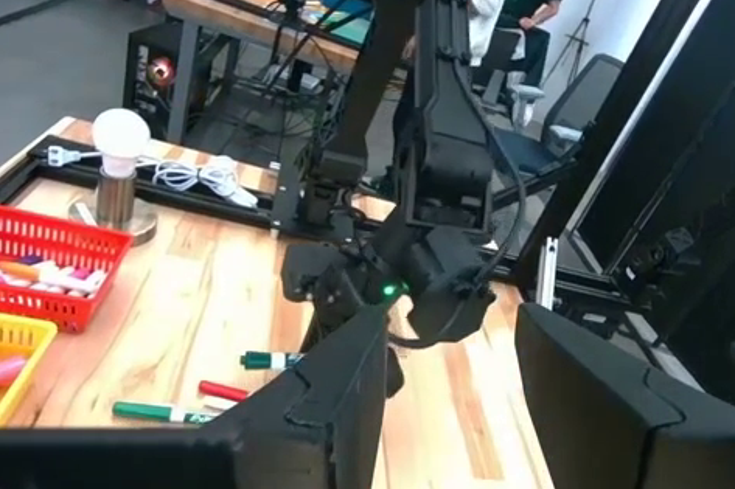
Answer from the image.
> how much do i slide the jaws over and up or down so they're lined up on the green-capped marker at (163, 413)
Left by 22.7 centimetres / down by 23.6 centimetres.
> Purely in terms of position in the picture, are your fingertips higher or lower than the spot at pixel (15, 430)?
Higher.
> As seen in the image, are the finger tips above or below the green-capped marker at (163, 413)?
Above.
